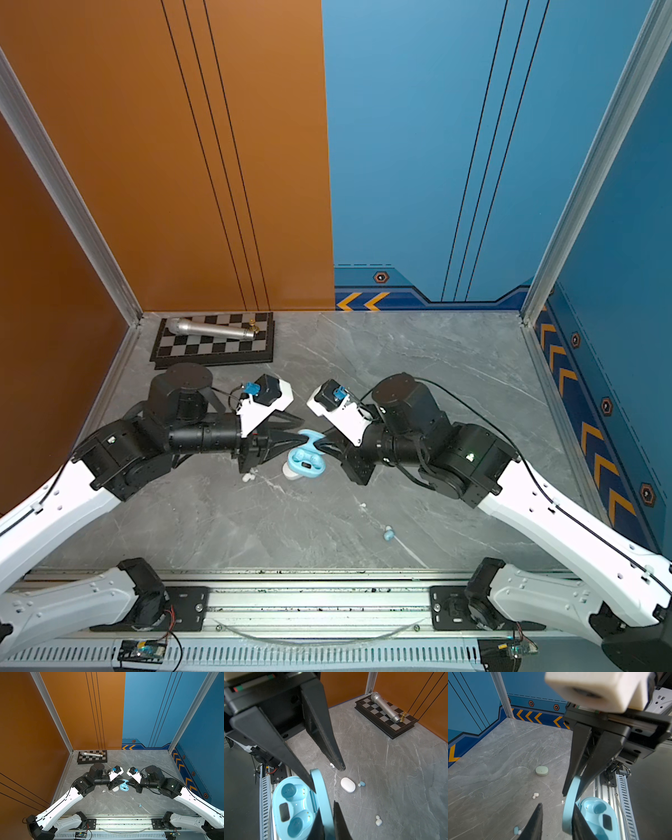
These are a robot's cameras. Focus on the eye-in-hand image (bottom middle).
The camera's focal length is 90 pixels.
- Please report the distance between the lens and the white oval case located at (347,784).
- The distance between the lens and the white oval case located at (347,784) is 36.5 cm.
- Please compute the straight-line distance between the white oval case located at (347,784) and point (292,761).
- The distance from the white oval case located at (347,784) to point (292,761) is 31.4 cm.
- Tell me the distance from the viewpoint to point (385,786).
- From the lens, point (385,786) is about 38.5 cm away.
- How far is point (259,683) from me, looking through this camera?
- Point (259,683) lies at roughly 6.6 cm from the camera.
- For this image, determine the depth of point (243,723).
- The estimated depth of point (243,723) from the camera is 6.0 cm.
